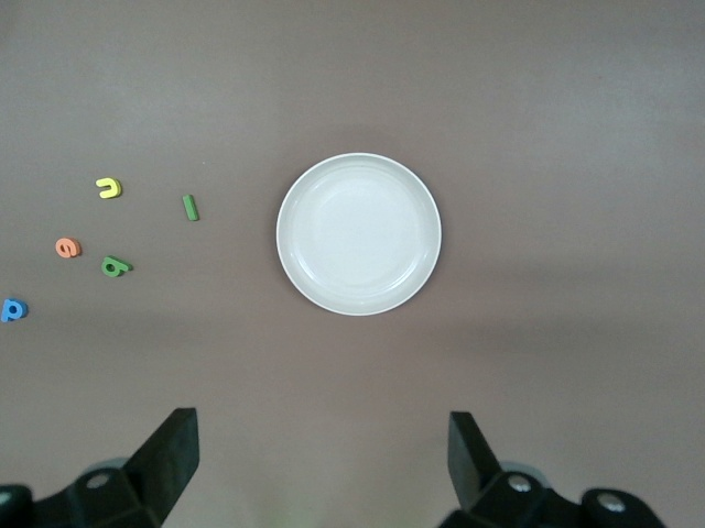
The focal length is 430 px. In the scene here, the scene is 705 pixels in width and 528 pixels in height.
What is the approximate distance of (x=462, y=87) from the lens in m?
0.50

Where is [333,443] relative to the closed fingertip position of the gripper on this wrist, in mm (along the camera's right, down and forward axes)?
(-20, 193, 438)

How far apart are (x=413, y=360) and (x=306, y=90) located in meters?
0.37

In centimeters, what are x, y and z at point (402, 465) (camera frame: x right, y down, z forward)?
(6.8, 28.7, 60.8)

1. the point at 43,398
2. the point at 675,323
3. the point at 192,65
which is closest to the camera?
the point at 192,65

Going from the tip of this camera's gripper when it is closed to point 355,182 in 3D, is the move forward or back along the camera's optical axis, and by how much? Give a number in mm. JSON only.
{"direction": "forward", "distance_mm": 356}

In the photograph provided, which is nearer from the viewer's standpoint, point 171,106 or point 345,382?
point 171,106

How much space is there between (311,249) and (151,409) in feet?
1.07

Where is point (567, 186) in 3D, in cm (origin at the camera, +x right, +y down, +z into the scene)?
(26.2, -9.8, 52.2)

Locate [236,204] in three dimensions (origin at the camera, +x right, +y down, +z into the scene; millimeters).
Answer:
(-149, -77, 532)

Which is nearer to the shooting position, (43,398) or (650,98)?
(650,98)

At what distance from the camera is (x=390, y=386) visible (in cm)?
58.1

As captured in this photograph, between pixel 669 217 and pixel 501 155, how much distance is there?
228mm

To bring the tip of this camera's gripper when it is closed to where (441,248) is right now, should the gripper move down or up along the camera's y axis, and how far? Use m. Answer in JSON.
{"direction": "up", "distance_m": 0.082}

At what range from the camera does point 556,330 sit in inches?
22.09

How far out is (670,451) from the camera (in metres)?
0.59

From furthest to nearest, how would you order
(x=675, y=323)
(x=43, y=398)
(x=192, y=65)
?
(x=43, y=398)
(x=675, y=323)
(x=192, y=65)

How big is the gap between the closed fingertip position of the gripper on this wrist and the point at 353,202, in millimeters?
387

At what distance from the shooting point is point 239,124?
1.678 feet

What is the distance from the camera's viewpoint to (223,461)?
612 mm

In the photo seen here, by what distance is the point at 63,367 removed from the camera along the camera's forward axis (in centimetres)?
58.4

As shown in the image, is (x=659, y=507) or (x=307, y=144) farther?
(x=659, y=507)

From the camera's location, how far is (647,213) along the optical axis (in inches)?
20.77

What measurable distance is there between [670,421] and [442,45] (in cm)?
58.8

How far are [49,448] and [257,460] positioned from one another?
303 millimetres

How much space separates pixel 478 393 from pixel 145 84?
57.7 centimetres

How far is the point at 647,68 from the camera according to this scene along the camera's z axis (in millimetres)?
492
